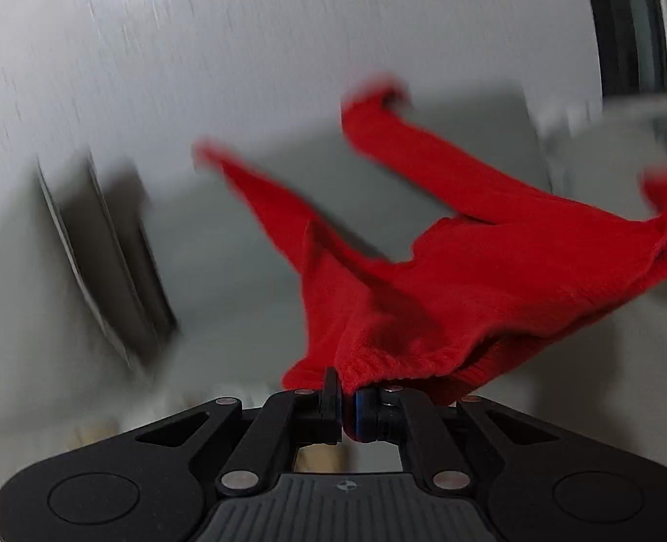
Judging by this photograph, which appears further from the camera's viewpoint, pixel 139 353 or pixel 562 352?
pixel 139 353

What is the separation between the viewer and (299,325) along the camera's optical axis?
0.578 m

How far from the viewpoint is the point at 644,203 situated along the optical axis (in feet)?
1.350

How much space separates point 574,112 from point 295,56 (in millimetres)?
614

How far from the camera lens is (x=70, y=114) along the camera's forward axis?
64.8cm

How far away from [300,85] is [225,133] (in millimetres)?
190

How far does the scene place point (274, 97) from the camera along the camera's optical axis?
68.5 centimetres

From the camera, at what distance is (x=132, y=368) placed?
64.2cm

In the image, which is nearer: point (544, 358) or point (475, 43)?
point (544, 358)

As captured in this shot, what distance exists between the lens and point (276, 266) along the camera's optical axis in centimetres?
73.2

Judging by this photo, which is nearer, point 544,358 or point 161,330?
point 544,358

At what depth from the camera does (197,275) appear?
75.2cm

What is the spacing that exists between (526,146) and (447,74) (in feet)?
0.762

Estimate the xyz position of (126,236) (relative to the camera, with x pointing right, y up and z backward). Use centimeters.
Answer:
(-46.1, 7.9, -70.5)

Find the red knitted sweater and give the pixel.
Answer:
(479, 287)

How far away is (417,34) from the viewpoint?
625 mm

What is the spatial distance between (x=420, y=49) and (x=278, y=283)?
1.889ft

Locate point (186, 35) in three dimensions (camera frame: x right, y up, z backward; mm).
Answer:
(-312, 498, -595)

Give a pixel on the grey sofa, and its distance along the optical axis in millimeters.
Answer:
[226, 257], 737 millimeters
